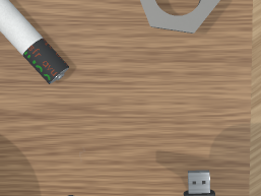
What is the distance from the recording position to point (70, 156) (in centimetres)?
25.2

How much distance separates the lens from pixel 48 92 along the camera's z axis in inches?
9.76

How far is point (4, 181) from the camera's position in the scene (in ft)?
0.844

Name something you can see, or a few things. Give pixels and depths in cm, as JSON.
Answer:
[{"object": "battery", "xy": [26, 39], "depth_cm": 23.1}]

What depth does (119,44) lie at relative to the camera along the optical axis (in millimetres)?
241

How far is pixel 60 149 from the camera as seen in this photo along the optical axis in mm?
252

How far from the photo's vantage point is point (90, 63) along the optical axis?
24.4 centimetres

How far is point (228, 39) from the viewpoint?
9.24 inches
